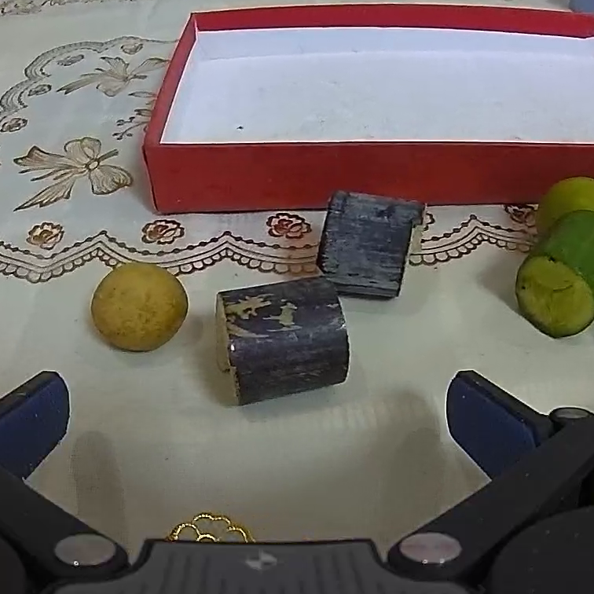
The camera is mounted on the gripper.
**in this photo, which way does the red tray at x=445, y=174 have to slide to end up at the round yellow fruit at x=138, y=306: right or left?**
left

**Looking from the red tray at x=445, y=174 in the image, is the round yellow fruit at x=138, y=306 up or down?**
down

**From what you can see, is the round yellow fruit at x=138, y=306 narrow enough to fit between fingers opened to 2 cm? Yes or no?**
no

